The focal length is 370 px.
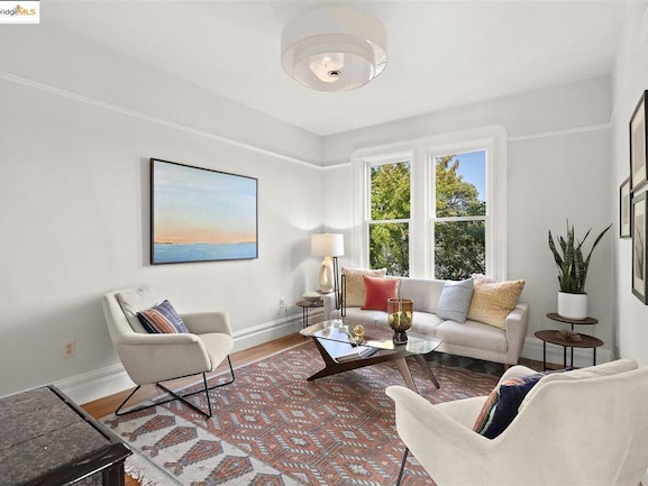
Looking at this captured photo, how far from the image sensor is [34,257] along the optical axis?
99.2 inches

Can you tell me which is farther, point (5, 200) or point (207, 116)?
point (207, 116)

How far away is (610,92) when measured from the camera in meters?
3.28

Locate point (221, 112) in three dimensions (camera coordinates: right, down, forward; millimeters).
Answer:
(-1028, -1312, 3773)

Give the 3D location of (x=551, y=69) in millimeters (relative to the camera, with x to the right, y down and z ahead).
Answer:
(1963, -1497, 3192)

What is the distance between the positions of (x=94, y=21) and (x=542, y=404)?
3.30 m

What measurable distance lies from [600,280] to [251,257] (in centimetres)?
335

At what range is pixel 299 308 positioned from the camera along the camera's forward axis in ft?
15.5

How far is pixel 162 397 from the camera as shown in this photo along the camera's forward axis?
2.76 m

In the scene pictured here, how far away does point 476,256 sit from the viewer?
4048 millimetres

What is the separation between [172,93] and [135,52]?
444 mm

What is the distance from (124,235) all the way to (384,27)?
2.46 metres

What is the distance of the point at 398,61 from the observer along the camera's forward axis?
3043 mm

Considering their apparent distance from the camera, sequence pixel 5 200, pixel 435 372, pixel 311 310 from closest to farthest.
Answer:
pixel 5 200
pixel 435 372
pixel 311 310

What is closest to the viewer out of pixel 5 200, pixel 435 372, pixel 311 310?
pixel 5 200

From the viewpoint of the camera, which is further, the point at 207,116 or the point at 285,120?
the point at 285,120

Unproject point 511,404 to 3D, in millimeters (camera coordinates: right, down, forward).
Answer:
(625, 539, 1236)

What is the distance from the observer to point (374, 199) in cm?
485

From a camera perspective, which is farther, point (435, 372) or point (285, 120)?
point (285, 120)

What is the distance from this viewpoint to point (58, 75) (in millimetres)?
2648

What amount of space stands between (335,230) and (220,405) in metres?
2.90

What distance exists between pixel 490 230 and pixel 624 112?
159cm

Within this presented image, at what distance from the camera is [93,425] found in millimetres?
1096
